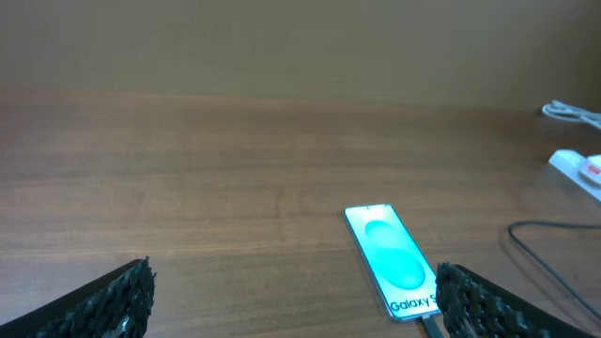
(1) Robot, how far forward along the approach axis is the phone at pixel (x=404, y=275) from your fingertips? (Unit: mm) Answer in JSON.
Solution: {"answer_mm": 169}
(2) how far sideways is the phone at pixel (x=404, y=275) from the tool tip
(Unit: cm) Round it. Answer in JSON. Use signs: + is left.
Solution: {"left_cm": -11}
